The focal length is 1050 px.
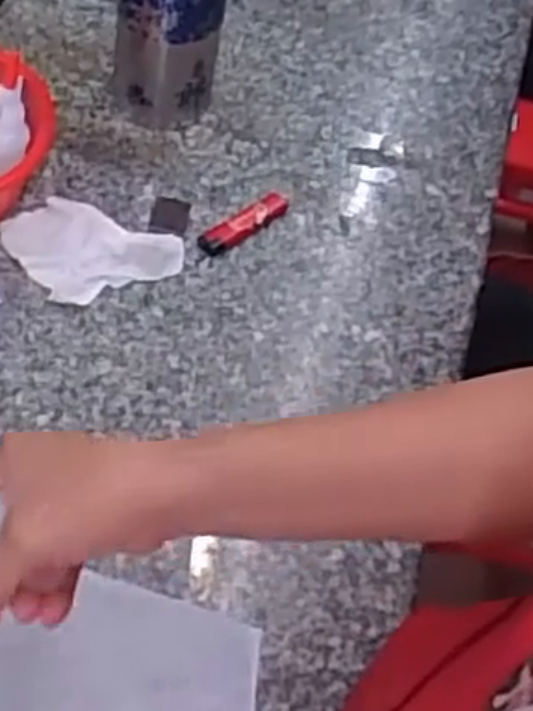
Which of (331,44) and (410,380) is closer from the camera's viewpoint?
(410,380)

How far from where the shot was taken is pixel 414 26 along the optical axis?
93.4 cm

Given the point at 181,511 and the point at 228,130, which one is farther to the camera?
the point at 228,130

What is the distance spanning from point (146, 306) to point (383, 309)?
0.171 m

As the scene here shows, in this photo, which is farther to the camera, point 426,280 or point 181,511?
point 426,280

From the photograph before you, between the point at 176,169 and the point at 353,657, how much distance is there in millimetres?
378

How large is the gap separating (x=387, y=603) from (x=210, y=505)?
24.4 cm

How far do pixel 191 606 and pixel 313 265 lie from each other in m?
0.268

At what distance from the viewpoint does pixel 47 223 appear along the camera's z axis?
0.752 metres

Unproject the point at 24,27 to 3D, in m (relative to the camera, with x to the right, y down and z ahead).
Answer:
(-0.206, -0.280, 0.861)

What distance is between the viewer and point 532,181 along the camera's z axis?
1.225 meters

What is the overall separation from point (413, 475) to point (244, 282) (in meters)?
0.331

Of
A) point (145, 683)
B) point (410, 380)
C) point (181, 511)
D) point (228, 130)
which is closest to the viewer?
point (181, 511)

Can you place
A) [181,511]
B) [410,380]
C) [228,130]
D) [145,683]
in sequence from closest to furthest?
[181,511] < [145,683] < [410,380] < [228,130]

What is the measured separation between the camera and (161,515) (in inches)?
17.72

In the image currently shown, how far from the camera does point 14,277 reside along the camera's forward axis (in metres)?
0.729

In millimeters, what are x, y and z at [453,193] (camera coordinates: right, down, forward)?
(148, -129, 837)

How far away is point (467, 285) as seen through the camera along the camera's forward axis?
79.3 cm

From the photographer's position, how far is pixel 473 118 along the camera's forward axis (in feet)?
2.910

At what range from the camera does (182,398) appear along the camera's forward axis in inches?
27.84

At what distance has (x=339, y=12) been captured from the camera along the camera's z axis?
0.927 meters

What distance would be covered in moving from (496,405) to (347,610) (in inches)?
9.25

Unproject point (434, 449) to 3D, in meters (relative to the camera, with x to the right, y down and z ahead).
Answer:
(0.070, 0.039, 0.460)
